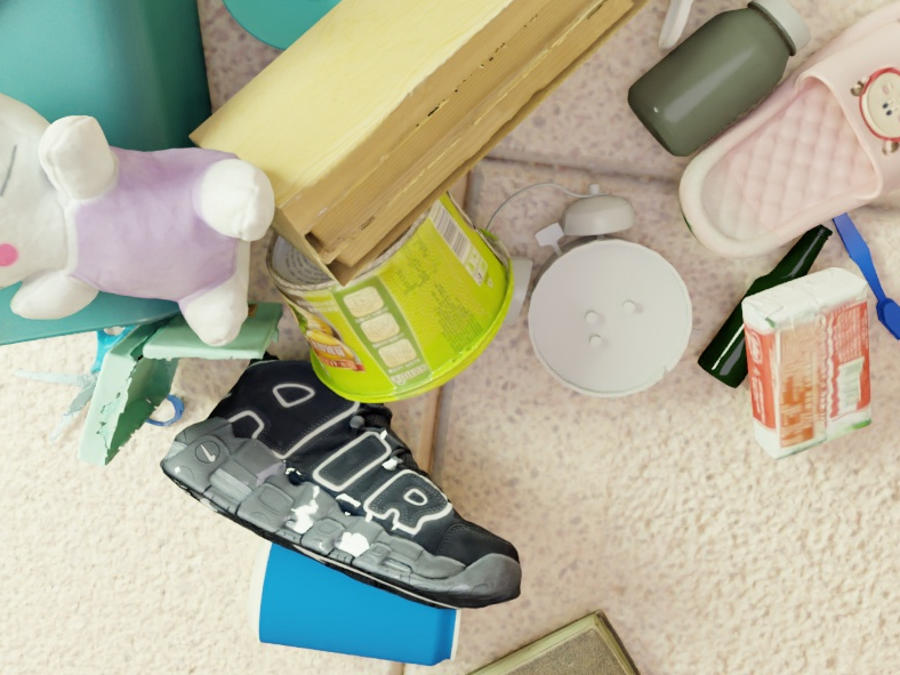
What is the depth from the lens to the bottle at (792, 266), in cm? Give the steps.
Opposite edges: (817, 225), (723, 383)
Actual size across the line of sight: about 12.4 cm
Size in pixels = sqrt((817 - 723)^2 + (383 - 225)^2) = 184 px
Focal length: about 1050 px
Distance from the camera = focal length * actual size / size in pixels = 1050 * 12.4 / 184 = 70.8 cm
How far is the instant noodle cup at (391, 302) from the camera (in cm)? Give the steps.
Opposite edges: (294, 317), (512, 263)
Actual size across the line of sight: about 14.1 cm
Size in pixels = sqrt((512 - 294)^2 + (317 - 263)^2) = 225 px
Distance from the camera = focal length * actual size / size in pixels = 1050 * 14.1 / 225 = 65.8 cm
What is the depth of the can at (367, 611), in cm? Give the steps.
Opposite edges: (258, 592), (458, 620)
Actual size across the line of sight: about 14.4 cm
Size in pixels = sqrt((458 - 258)^2 + (620 - 592)^2) = 202 px
Distance from the camera = focal length * actual size / size in pixels = 1050 * 14.4 / 202 = 74.9 cm
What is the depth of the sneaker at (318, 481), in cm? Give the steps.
Opposite edges: (210, 413), (521, 591)
Actual size across the line of sight: about 24.0 cm
Size in pixels = sqrt((521 - 210)^2 + (591 - 413)^2) = 358 px
Distance from the camera = focal length * actual size / size in pixels = 1050 * 24.0 / 358 = 70.4 cm
